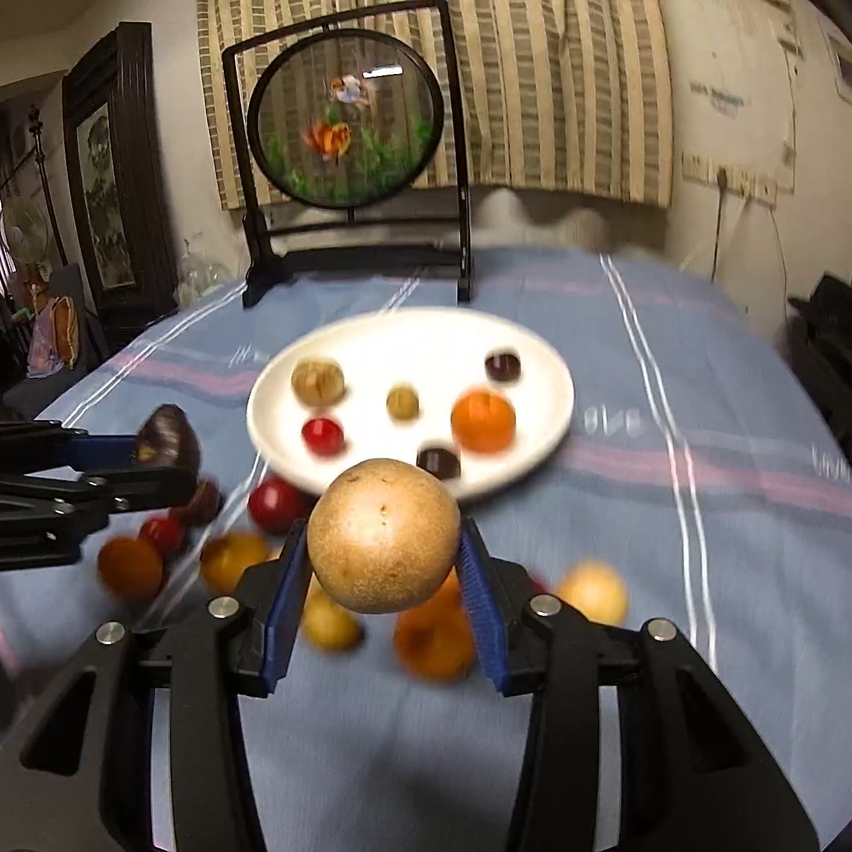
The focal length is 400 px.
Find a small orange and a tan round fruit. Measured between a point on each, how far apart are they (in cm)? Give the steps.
Small orange: pixel (481, 418), depth: about 25.8 cm
Tan round fruit: pixel (386, 522), depth: about 9.8 cm
Difference across the image: about 6.8 cm
Depth difference = 25.8 - 9.8 = 16.0 cm
Total distance = sqrt(difference across the image^2 + depth difference^2) = sqrt(6.8^2 + 16.0^2) = 17.4 cm
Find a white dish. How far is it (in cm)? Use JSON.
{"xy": [437, 350], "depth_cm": 38.9}
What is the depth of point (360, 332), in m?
0.406
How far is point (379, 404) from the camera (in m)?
0.338
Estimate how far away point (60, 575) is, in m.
0.222
